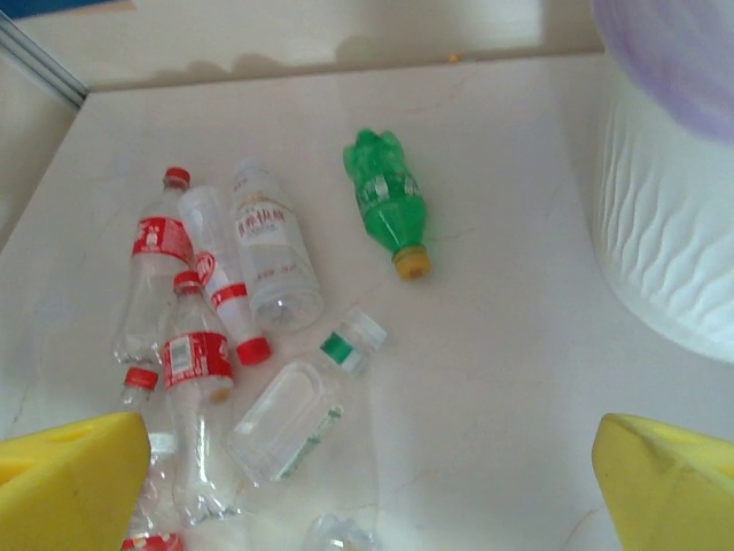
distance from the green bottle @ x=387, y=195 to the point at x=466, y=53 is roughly 25 cm
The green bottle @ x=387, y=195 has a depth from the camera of 41 cm.
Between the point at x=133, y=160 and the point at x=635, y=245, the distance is 65 cm.
